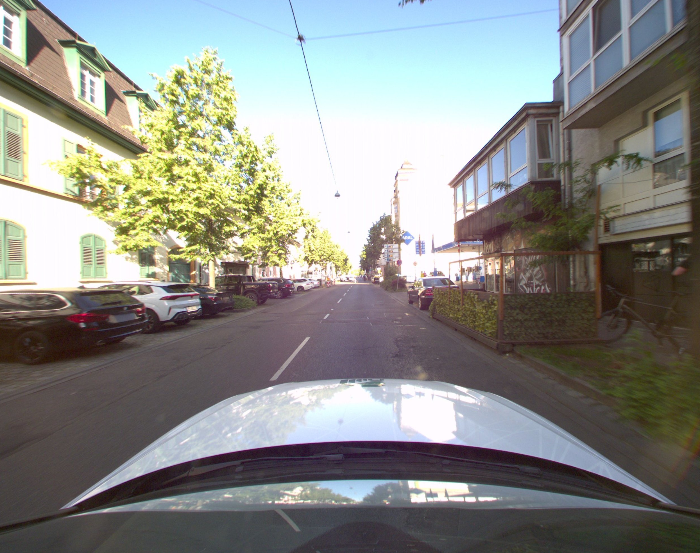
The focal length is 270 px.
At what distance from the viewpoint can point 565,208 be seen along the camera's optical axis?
9.27 m

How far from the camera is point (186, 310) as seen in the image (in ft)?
29.2

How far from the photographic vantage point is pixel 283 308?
1448cm

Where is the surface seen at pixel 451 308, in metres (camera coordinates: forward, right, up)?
(7.74, 2.93, -0.92)

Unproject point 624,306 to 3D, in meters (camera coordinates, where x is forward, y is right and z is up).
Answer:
(5.00, 5.22, -0.57)

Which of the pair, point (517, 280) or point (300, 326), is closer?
point (300, 326)

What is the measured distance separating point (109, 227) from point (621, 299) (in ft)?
64.0

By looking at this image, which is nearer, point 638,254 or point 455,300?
point 455,300

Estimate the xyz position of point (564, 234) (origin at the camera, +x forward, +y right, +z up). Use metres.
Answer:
(8.37, 6.78, 1.29)

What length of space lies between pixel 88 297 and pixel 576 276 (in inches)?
534

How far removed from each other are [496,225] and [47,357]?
1474 cm

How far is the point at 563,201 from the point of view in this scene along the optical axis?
922 centimetres

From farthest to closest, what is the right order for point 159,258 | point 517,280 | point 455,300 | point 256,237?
1. point 256,237
2. point 159,258
3. point 517,280
4. point 455,300

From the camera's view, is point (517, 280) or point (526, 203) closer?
point (526, 203)

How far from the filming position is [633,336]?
293 cm

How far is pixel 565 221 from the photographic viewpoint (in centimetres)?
862

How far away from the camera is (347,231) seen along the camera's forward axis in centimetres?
3526

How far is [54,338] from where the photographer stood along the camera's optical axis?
559 centimetres

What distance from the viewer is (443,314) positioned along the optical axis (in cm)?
856

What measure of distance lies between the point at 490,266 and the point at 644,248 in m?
7.40

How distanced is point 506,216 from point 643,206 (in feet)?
11.1

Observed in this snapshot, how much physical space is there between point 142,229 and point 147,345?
773 cm

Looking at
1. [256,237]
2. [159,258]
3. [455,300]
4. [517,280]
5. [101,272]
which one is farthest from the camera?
[256,237]
